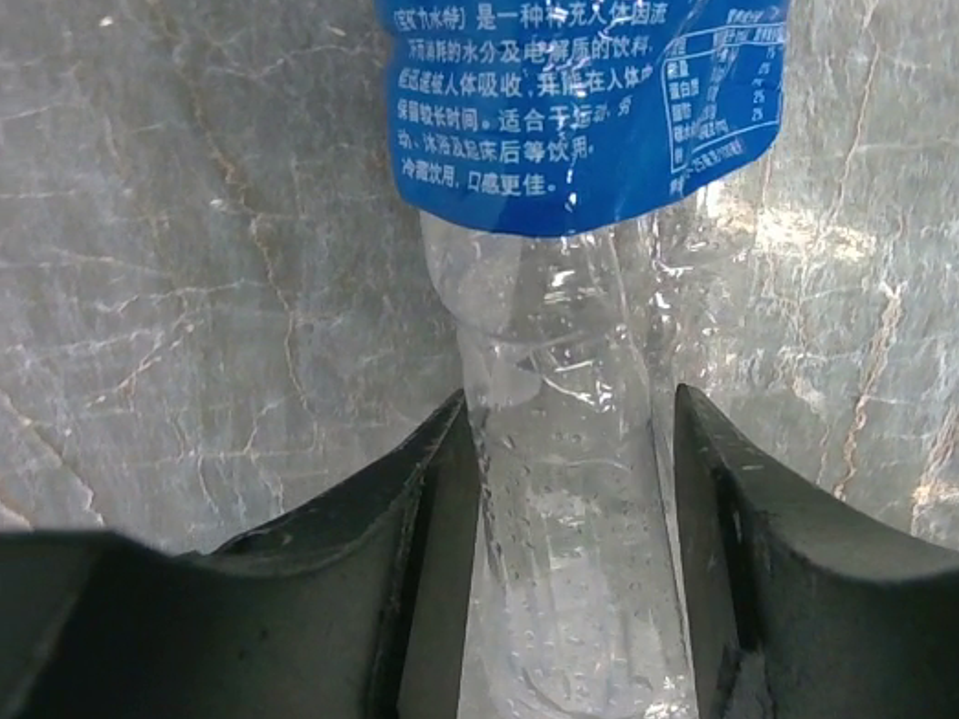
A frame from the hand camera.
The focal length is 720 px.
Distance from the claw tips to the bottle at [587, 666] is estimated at 3.6 in.
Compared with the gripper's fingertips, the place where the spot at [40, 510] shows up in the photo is lower.
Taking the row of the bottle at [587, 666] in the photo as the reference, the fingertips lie above it.
